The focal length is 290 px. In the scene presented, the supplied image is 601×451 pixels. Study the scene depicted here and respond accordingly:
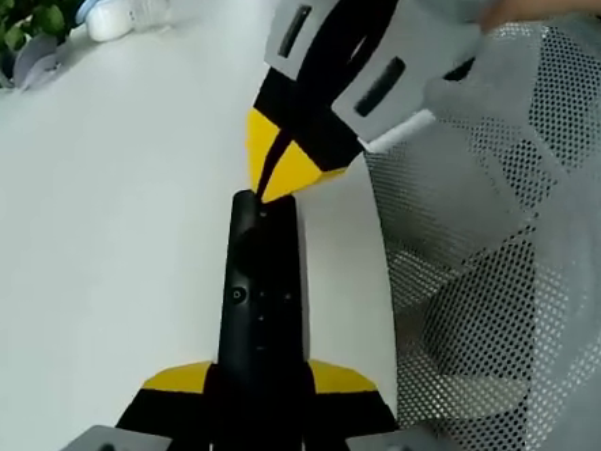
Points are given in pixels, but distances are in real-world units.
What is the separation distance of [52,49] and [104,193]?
41.4 centimetres

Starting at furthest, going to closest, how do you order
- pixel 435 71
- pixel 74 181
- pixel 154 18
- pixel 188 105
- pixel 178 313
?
pixel 154 18
pixel 188 105
pixel 74 181
pixel 178 313
pixel 435 71

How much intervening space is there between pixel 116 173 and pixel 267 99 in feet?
0.453

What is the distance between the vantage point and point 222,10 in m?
0.533

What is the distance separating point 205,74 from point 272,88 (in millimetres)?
228

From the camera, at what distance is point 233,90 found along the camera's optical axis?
267 millimetres

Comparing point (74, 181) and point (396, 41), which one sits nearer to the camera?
point (396, 41)

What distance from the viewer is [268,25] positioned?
44.8 centimetres

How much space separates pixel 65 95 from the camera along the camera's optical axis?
10.09 inches

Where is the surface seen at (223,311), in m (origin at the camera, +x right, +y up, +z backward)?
(-0.036, -0.041, -0.128)

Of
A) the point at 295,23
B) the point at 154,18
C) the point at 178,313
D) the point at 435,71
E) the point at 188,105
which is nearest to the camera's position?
the point at 435,71

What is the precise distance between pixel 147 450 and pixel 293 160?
0.119m

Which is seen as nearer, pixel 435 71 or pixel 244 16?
pixel 435 71

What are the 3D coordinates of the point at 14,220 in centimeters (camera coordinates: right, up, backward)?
(-22.3, 0.6, -14.2)

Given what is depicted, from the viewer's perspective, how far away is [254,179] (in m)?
0.142

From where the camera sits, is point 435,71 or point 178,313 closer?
point 435,71

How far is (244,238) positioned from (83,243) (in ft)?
0.351

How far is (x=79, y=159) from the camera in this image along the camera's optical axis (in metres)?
0.187

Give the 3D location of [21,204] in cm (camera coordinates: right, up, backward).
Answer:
(-22.6, 2.0, -15.1)

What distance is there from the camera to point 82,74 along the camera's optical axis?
11.67 inches

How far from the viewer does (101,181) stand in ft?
0.577

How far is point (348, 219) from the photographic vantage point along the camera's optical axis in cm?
18.3

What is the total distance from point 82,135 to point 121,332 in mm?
204
